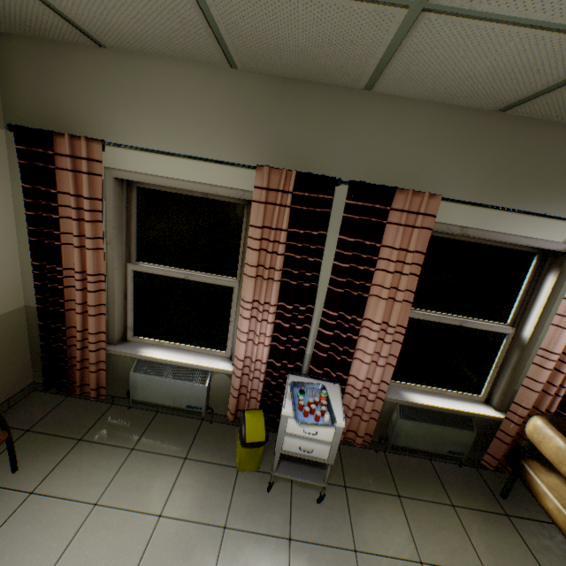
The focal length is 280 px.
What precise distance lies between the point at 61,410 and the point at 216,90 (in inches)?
134

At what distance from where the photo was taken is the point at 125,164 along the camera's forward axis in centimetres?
241

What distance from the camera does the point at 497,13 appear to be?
1.17 meters

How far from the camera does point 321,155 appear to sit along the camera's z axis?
230 cm

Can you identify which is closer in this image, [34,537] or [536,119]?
[34,537]

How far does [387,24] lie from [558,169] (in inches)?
75.6

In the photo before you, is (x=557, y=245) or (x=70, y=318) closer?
(x=557, y=245)

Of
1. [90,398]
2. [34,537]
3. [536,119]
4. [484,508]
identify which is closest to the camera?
[34,537]

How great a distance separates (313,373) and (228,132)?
224cm

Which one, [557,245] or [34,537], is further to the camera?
[557,245]

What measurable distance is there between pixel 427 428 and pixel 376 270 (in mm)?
1753

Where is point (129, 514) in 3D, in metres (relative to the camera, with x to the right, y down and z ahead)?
(-1.16, 1.74, 2.13)

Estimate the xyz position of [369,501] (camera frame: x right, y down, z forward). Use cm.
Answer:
(77, 194, 251)

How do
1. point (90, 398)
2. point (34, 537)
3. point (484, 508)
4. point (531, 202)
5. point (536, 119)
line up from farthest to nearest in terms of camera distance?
point (90, 398), point (484, 508), point (531, 202), point (536, 119), point (34, 537)

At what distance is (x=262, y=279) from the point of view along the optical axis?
8.10ft

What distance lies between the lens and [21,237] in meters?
2.64

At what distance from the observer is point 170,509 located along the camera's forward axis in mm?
2203

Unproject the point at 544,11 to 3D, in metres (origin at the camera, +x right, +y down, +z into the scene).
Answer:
(1.03, -1.07, 1.12)

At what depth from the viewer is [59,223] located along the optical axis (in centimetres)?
241

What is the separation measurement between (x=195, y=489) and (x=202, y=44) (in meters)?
3.33

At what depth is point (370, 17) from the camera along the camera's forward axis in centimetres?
131

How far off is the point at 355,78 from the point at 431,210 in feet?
3.67

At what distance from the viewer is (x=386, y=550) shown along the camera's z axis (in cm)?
217
